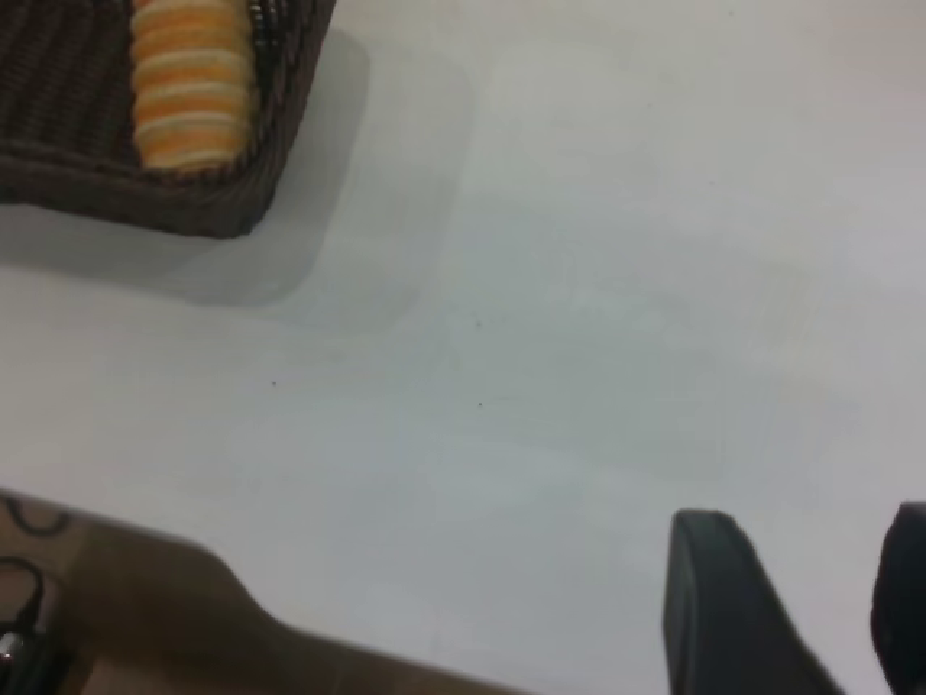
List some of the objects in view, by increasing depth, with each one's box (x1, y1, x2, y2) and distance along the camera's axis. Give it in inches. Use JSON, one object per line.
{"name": "bread loaf", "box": [132, 0, 256, 171], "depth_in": 17.9}
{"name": "brown wicker basket", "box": [0, 0, 334, 237], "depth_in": 19.7}

